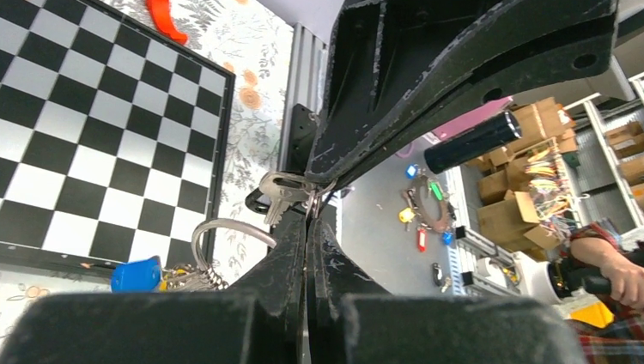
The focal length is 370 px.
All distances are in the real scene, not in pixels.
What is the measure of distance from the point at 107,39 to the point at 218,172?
0.647 ft

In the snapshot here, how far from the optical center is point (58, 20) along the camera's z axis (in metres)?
0.391

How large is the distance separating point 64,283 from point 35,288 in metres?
0.021

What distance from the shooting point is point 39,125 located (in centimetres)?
34.0

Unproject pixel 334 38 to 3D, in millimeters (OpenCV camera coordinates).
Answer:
(6, -64, 165)

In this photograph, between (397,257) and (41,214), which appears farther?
(397,257)

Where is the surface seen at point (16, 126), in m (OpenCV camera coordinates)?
(-0.277, -0.050, 0.327)

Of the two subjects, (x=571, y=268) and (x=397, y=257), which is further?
(x=571, y=268)

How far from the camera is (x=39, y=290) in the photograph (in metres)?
0.313

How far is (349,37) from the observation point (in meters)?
0.169

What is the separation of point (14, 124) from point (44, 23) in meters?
0.125

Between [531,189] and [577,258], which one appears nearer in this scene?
[577,258]

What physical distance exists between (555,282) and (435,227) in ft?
1.386

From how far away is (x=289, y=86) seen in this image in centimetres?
65.5

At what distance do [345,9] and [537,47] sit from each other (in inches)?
3.13

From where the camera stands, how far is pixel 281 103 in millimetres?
623

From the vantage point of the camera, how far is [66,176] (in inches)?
13.41

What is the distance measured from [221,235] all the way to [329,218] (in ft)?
0.641

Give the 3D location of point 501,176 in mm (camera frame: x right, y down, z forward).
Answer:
(1636, -51, 3367)

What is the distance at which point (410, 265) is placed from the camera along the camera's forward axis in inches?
27.55

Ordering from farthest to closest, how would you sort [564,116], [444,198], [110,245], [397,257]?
[564,116], [444,198], [397,257], [110,245]

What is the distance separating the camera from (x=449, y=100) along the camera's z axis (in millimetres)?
147

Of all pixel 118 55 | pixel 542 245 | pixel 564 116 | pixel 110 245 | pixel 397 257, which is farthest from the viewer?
pixel 564 116
